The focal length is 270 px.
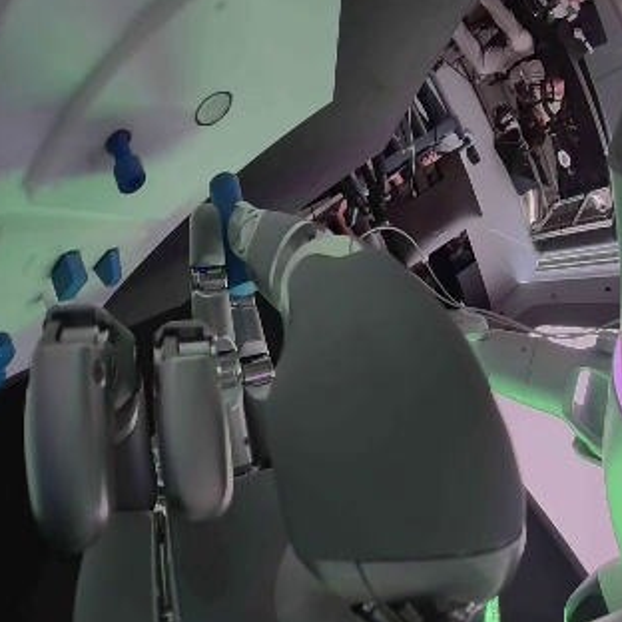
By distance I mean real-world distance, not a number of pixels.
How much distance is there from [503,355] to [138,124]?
48.7cm

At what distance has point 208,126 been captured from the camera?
0.129 m

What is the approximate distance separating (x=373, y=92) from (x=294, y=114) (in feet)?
0.396

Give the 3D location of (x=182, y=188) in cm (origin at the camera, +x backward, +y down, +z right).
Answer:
(-17.0, -7.0, -9.1)

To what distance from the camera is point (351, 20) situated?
0.128 metres

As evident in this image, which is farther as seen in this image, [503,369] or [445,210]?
[445,210]

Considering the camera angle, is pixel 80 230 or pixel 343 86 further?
pixel 343 86

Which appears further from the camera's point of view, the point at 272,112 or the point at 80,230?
the point at 272,112

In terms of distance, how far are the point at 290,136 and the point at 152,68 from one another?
0.168m

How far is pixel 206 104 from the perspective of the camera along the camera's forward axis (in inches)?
4.39

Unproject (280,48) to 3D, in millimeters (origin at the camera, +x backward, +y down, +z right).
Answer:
(-113, -108, -15)

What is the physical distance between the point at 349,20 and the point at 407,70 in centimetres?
15.0

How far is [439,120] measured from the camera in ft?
4.004

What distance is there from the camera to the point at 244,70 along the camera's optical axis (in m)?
0.110

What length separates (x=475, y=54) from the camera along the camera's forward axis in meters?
1.486

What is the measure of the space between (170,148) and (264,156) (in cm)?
12.2

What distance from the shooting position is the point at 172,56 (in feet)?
0.244

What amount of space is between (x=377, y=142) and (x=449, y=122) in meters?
1.049

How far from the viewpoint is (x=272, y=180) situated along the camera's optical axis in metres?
0.303

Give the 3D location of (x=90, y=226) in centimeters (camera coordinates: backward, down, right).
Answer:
(-12.0, -3.9, -12.6)

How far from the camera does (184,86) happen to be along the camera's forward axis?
92mm

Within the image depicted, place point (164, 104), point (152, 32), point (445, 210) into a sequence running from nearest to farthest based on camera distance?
point (152, 32), point (164, 104), point (445, 210)

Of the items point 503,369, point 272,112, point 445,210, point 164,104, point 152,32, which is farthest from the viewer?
point 445,210
